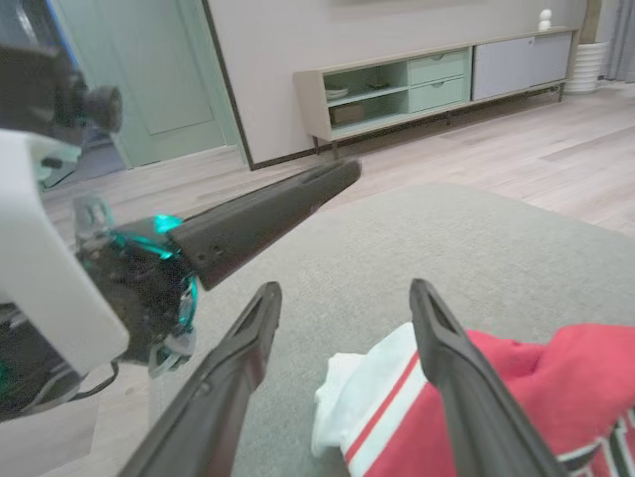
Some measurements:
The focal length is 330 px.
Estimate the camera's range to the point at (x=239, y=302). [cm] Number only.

34.3

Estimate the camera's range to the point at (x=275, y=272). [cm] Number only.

37.5

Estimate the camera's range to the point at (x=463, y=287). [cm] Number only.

27.6

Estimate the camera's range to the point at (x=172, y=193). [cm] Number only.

211.0

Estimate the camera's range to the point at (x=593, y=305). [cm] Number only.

22.8

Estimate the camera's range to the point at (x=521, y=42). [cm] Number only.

204.7

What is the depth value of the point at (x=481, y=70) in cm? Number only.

202.6

